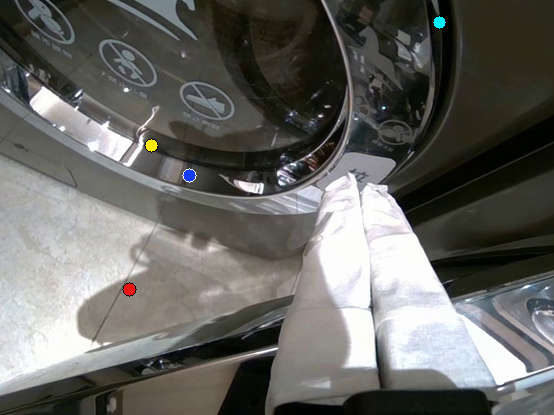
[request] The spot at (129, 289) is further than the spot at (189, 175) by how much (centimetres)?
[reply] 34.3 cm
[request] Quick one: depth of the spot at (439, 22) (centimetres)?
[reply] 24.4 cm
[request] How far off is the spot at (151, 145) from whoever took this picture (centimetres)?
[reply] 51.9 cm
